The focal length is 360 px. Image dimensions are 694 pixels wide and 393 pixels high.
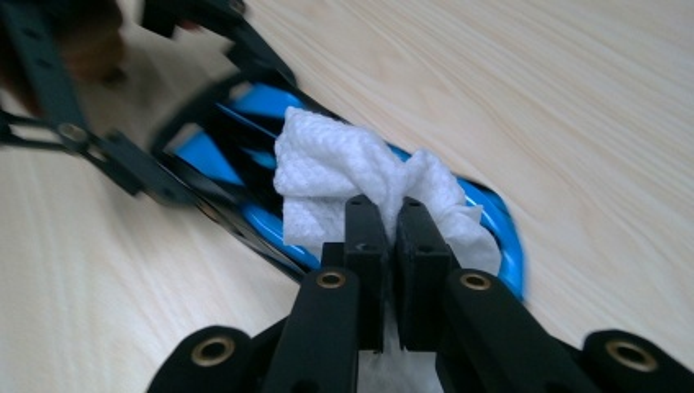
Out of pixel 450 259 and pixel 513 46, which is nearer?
pixel 450 259

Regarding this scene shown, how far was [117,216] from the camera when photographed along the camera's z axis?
0.508ft

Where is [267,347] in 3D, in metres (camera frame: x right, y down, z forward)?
(-0.013, 0.026, 0.061)

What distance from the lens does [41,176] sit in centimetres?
16.7

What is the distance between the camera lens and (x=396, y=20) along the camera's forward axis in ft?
0.777

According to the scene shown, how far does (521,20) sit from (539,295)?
19.1 centimetres

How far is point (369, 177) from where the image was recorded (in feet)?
0.326

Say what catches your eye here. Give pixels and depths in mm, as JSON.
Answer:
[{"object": "toy car", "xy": [246, 154], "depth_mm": 138}]

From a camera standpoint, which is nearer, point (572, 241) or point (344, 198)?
point (344, 198)

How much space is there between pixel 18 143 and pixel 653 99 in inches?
11.39

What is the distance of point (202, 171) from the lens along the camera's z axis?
13.4cm

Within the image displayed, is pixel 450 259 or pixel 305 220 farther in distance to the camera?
pixel 305 220

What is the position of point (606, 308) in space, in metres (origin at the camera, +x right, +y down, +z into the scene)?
(0.097, 0.041, 0.131)

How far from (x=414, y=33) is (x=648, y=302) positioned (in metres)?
0.187

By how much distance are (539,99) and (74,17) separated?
9.02 inches

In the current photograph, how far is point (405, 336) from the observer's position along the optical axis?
0.078m

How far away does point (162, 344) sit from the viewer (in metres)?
0.126

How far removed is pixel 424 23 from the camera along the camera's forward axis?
23.4 centimetres
